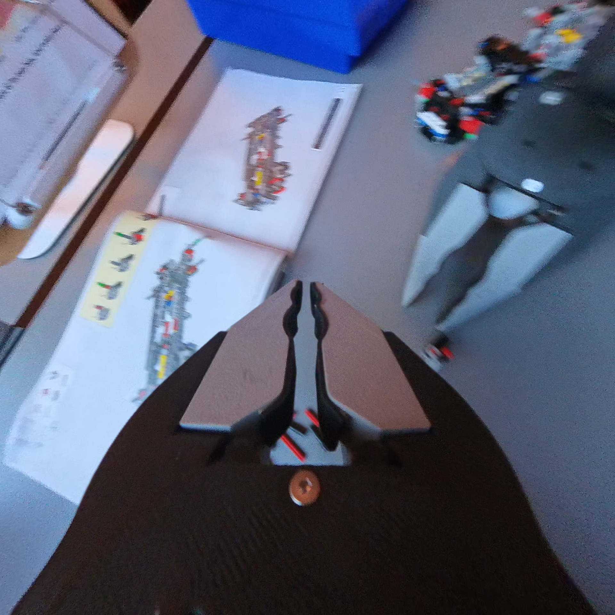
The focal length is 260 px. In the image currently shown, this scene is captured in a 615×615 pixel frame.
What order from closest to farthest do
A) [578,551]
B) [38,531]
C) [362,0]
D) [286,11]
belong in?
1. [578,551]
2. [38,531]
3. [362,0]
4. [286,11]

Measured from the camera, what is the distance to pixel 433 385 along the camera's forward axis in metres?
0.07

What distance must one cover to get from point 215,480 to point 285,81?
0.45 m

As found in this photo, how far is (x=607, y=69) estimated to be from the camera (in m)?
0.08

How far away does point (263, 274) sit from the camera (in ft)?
0.80

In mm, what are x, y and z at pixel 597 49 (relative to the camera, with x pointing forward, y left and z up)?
(81, -91, 81)

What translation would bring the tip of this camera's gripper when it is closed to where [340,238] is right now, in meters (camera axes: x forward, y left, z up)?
(0.116, -0.034, 0.057)

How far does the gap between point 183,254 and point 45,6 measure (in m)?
0.27

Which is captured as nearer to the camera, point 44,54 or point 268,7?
point 44,54

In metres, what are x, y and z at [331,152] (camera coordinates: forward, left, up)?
(0.300, -0.027, 0.180)

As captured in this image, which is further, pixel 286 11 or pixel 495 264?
pixel 286 11

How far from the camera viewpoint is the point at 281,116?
0.33 metres

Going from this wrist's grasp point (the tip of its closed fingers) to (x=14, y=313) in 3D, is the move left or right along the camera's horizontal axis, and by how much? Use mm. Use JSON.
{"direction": "left", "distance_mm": 331}

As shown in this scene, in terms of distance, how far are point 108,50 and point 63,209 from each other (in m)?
0.19

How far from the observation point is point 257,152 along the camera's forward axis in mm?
314

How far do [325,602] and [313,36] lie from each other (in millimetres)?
473

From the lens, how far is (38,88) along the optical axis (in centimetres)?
24.5

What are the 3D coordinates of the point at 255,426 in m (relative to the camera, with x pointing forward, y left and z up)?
(0.067, 0.013, -0.031)

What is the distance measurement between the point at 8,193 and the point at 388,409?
35.6 cm

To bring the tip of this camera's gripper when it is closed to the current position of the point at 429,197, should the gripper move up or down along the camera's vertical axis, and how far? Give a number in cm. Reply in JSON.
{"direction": "up", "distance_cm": 10.0}

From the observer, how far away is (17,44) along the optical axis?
9.30 inches

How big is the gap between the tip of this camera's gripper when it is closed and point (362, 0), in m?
0.35

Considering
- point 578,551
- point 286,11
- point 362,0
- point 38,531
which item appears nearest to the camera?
point 578,551

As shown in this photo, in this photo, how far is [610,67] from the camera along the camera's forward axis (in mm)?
79

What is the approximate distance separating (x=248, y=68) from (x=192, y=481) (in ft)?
1.65

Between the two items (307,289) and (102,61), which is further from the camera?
(102,61)

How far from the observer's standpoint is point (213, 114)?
346mm
